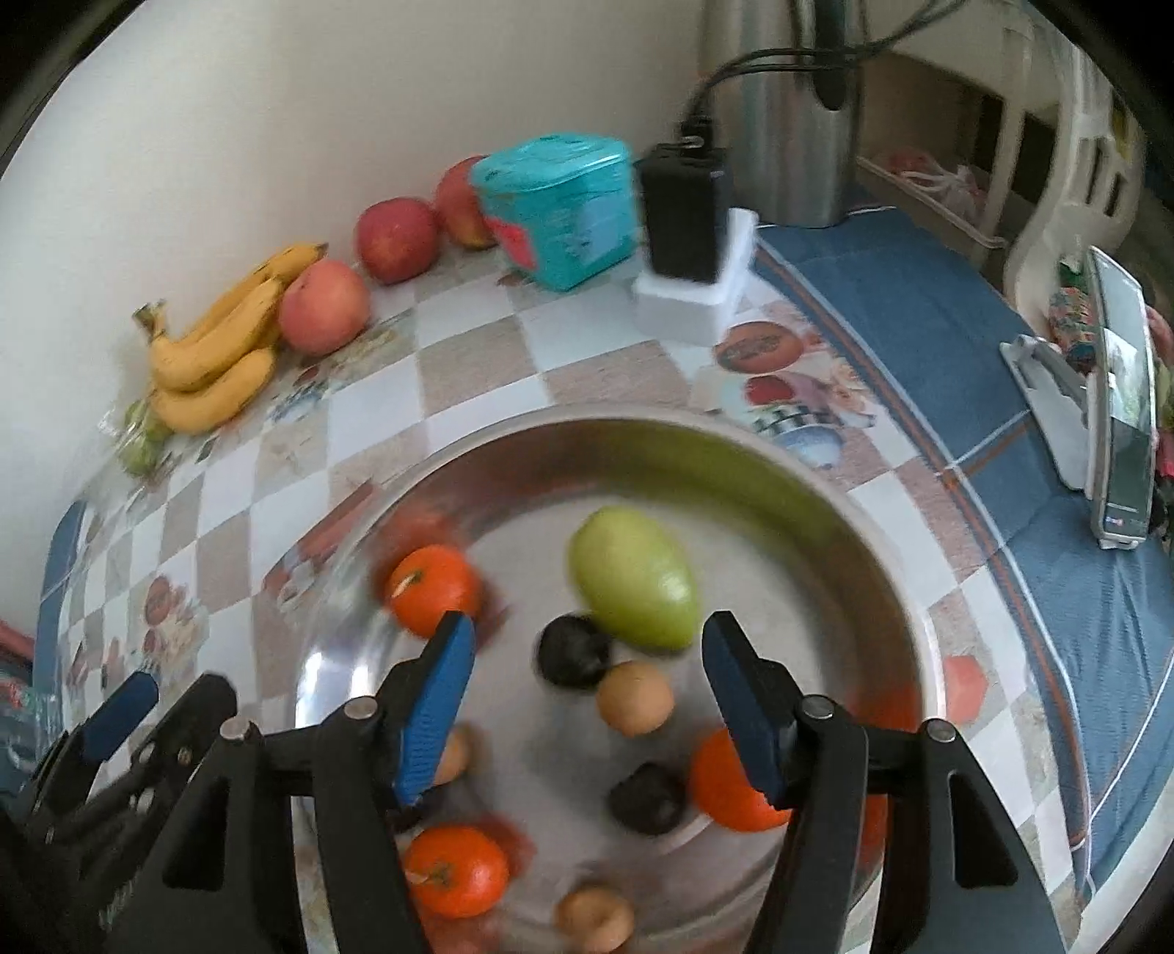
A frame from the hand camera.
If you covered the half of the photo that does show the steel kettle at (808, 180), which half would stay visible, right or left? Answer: left
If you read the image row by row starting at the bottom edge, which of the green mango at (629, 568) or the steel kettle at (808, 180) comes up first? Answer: the green mango
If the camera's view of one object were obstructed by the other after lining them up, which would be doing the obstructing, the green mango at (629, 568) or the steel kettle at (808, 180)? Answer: the green mango
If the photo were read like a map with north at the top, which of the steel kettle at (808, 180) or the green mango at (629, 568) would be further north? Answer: the steel kettle
